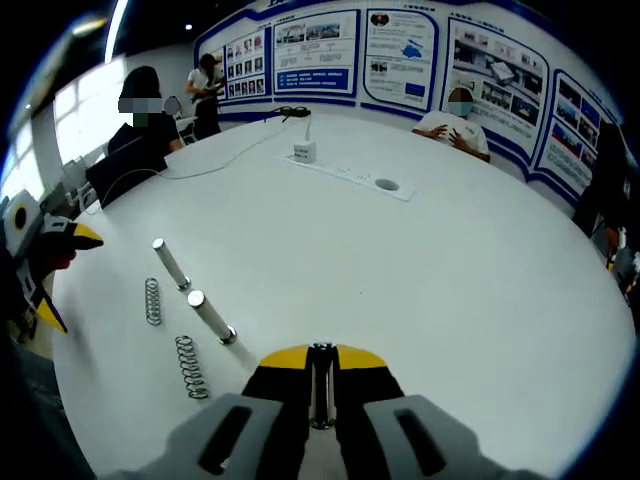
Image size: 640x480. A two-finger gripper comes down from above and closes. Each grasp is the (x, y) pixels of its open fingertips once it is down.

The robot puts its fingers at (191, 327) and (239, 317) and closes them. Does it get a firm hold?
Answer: Yes

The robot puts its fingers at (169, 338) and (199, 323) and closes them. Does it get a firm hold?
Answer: No

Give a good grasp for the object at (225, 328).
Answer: [[198, 337], [232, 307]]

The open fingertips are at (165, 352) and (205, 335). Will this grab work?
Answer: No

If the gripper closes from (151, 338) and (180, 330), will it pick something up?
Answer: No

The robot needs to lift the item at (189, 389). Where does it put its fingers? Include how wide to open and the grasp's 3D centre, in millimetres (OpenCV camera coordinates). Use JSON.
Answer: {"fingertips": [[167, 369], [200, 357]], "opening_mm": 36, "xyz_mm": [-110, 91, 120]}

